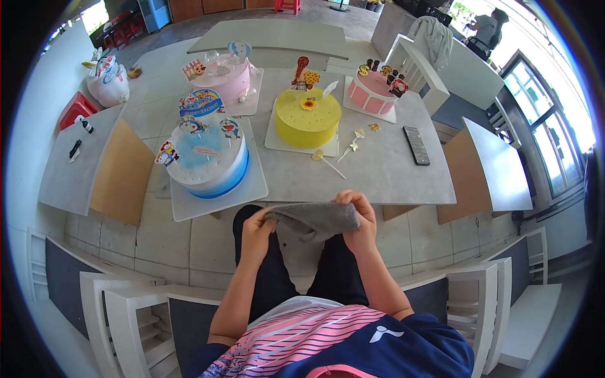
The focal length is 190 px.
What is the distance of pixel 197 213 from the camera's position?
0.43m

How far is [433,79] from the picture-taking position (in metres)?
0.74

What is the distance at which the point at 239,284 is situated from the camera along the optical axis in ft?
0.98

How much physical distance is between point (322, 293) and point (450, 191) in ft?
1.87

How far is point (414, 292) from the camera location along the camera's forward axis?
646mm

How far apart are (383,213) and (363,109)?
1.985ft

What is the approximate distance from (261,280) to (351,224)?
0.29 meters

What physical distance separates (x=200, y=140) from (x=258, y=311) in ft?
1.43

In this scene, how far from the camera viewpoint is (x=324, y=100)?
19.59 inches

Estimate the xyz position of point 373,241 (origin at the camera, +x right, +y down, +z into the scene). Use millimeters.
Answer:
(115, 76, 299)

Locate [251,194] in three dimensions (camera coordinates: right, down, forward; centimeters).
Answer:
(-13.0, -0.3, 47.3)

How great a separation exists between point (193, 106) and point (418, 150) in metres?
0.70

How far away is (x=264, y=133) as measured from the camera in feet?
1.76

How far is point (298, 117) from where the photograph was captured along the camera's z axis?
1.541 feet

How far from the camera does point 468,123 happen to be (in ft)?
2.44

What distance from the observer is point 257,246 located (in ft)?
1.02

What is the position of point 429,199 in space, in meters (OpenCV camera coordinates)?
(0.415, 0.013, 0.539)

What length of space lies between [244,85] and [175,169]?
35.3 cm
